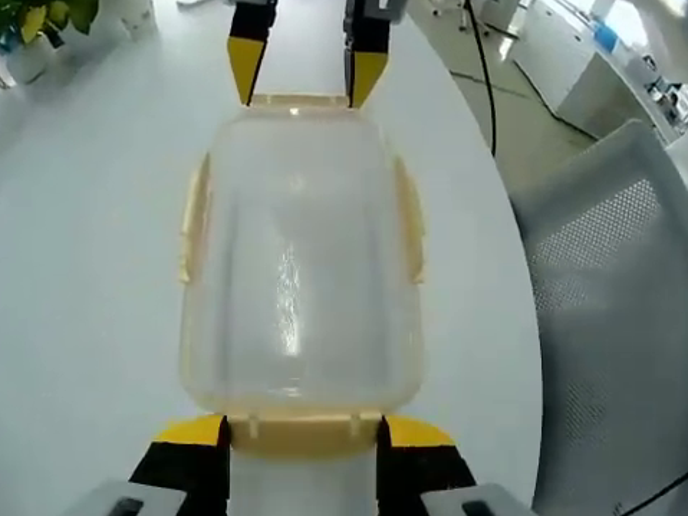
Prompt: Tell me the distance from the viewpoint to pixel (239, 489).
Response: 146mm.

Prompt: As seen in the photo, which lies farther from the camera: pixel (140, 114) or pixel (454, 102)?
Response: Pixel (454, 102).

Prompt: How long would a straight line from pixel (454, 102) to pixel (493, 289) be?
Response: 228mm.

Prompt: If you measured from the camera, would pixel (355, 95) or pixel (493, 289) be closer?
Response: Pixel (355, 95).

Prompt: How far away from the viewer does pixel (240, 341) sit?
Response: 160mm.

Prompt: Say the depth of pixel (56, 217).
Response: 198mm.

